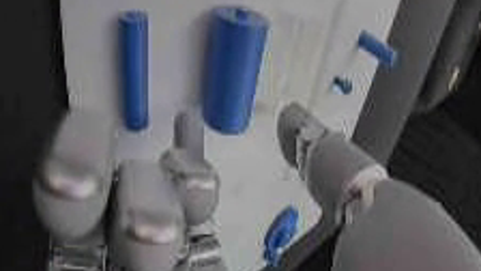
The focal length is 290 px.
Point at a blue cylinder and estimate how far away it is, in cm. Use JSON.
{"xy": [235, 46], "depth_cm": 15.5}
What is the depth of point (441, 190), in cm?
151.2
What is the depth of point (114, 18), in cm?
12.6
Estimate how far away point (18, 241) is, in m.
0.150
